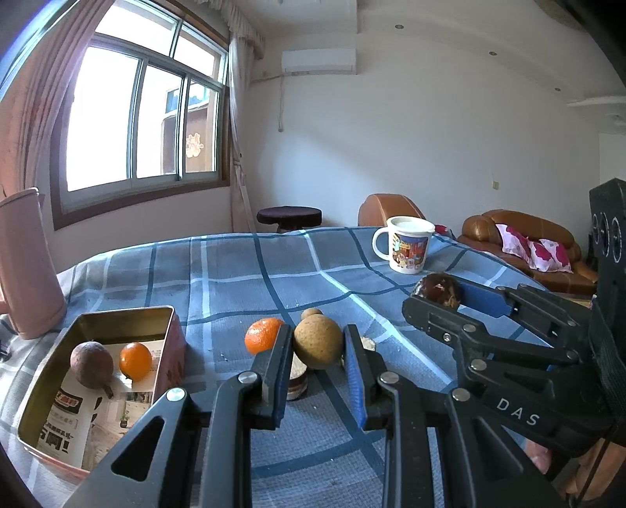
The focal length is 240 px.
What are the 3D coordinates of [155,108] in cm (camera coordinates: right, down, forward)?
(-112.1, -113.2, 111.8)

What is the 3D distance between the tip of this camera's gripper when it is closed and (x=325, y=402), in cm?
9.4

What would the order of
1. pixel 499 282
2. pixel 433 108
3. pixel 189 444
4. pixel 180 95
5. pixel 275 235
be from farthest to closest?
pixel 433 108, pixel 180 95, pixel 275 235, pixel 499 282, pixel 189 444

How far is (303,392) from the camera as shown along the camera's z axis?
0.631ft

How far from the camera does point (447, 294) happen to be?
13.3 centimetres

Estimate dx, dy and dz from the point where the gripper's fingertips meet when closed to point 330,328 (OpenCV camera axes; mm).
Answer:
(7, -7, -22)

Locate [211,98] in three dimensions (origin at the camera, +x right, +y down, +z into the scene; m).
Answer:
(-1.021, -1.678, 1.755)

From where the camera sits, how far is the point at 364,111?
6.818 ft

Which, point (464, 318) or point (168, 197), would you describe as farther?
point (168, 197)

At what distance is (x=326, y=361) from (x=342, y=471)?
0.099 meters

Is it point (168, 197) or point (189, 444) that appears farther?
point (168, 197)

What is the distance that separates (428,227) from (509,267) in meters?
0.186

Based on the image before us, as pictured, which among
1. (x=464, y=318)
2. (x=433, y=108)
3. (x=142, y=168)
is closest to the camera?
(x=464, y=318)

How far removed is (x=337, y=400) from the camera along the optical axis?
0.185m

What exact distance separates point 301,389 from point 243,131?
2.615 m

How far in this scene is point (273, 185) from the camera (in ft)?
8.295

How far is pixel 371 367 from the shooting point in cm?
8.7

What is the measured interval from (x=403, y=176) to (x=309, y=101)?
51.16 inches

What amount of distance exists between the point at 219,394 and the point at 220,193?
2361mm

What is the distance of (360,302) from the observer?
12.90 inches

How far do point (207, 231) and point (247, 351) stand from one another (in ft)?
6.559

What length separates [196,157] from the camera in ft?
6.002

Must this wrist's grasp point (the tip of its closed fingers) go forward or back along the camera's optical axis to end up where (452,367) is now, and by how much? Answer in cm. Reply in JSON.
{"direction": "forward", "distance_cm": 7.8}

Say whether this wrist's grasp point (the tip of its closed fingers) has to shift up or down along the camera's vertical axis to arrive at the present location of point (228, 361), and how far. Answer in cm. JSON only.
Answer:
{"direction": "down", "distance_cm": 5.8}

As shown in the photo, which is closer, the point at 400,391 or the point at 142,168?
the point at 400,391

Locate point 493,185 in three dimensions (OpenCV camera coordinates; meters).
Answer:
(2.077, -0.978, 2.102)

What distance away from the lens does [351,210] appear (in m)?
2.518
